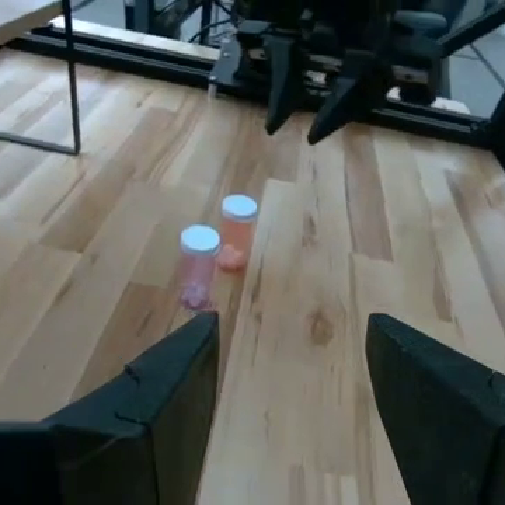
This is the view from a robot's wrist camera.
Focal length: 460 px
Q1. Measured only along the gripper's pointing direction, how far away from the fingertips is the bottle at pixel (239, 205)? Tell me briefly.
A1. 239 millimetres.

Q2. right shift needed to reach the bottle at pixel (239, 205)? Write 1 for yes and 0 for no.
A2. 0

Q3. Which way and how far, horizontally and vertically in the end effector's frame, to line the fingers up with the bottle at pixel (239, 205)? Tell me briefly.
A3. It's 26 millimetres to the left and 26 millimetres down.

